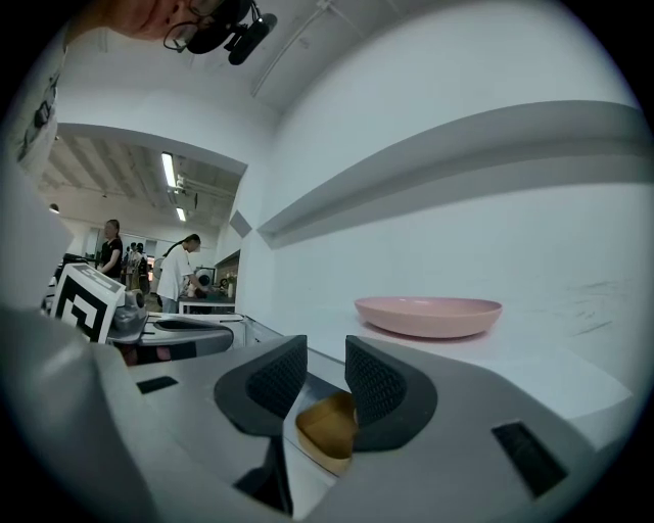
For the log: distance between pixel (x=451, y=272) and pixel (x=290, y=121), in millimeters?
About 1707 millimeters.
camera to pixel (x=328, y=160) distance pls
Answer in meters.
About 0.601 meters.
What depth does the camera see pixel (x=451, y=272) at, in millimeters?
About 369 millimeters.
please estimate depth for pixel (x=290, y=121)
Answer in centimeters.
About 115.5 centimeters.
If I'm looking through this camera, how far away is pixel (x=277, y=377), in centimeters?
About 7.0 centimeters.
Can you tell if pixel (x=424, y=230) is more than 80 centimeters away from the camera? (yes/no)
No.
